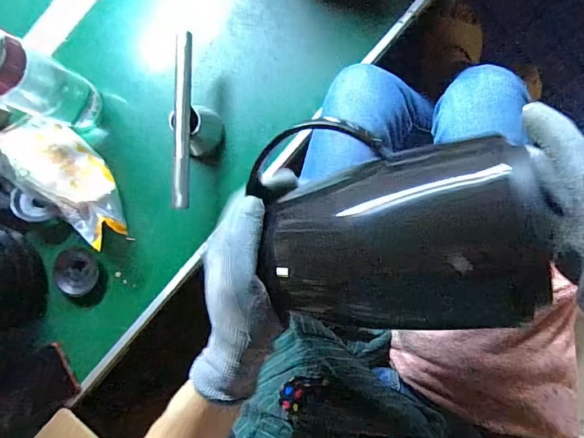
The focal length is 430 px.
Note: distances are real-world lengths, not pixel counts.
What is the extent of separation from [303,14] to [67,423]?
59.9cm

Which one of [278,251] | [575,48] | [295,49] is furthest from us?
[575,48]

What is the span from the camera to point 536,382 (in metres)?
0.397

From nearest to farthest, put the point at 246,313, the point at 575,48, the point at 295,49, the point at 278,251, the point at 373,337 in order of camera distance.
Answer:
the point at 246,313 < the point at 278,251 < the point at 373,337 < the point at 295,49 < the point at 575,48

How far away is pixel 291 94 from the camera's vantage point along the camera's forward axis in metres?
0.551

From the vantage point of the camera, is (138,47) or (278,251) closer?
(278,251)

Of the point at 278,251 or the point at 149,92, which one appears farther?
the point at 149,92

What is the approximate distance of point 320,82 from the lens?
546 mm

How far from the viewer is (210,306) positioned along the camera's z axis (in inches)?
12.58

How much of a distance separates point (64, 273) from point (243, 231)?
0.365 metres

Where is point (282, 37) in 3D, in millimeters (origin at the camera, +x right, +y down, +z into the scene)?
(-12, -235, 554)

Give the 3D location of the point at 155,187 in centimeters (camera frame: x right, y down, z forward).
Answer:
(-18.1, -4.2, 57.6)

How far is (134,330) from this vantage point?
551mm

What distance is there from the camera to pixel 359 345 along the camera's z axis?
0.480m

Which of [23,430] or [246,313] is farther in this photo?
[23,430]

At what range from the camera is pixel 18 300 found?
1.995 feet

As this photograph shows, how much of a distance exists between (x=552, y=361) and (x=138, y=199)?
50.8 centimetres

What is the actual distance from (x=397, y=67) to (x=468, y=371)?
63.9 cm

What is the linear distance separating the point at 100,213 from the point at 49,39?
272 mm

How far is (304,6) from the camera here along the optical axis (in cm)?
55.4

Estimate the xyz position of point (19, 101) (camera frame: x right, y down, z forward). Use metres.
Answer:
(-0.306, -0.132, 0.495)

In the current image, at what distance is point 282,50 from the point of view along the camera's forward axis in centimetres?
55.4

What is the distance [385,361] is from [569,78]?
76.9 centimetres
